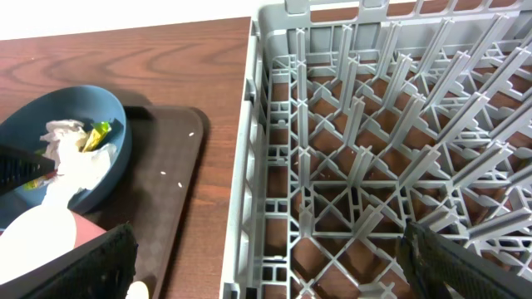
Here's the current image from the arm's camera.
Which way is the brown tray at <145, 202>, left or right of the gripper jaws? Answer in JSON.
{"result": "left"}

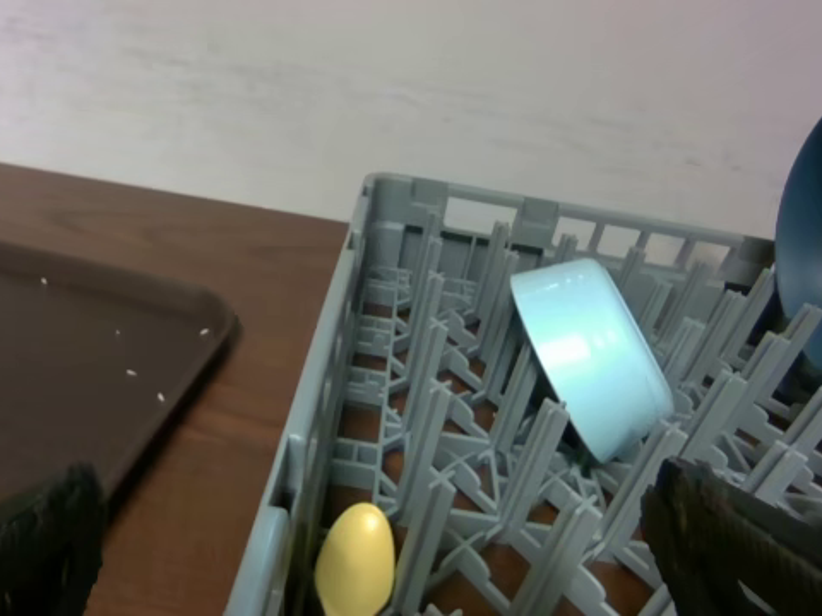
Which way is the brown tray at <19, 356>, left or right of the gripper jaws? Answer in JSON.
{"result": "left"}

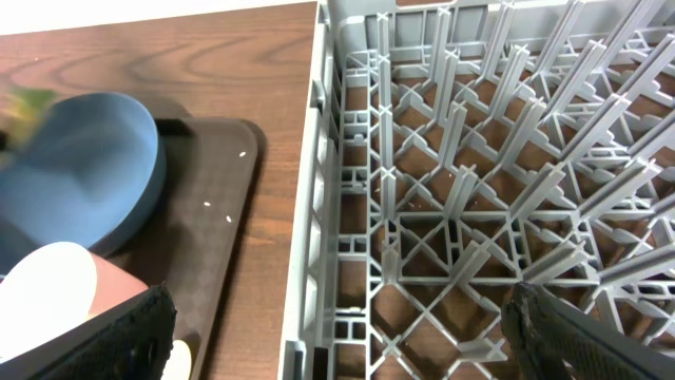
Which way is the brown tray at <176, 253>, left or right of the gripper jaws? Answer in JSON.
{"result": "left"}

